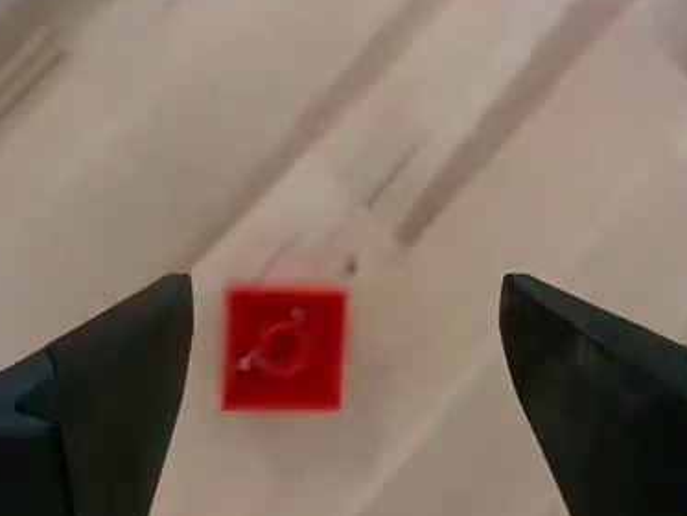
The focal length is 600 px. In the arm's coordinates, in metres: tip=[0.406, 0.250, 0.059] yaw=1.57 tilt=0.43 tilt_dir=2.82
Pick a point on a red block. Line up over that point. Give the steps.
Red block: at (286, 347)
Where the gripper would land: (302, 278)
Offset right in the image ~ -0.005 m
Offset up in the image ~ -0.020 m
Image right, in the arm's axes = (cos(yaw), sin(yaw)) = (cos(1.57), sin(1.57)) = (0.001, 1.000)
Image up, in the arm's axes = (-sin(yaw), cos(yaw)) = (-1.000, 0.001)
Move = offset right * image right + offset up * image up = -0.005 * (0.001, 1.000) + (-0.020) * (-1.000, 0.001) = (0.020, -0.005) m
Goal = tip + move = (0.406, 0.250) + (0.020, -0.005) = (0.426, 0.245) m
Distance to move = sqrt(0.020**2 + (-0.005)**2) = 0.021 m
Lined up before moving (within 0.02 m)? 0.021 >= 0.02, so no
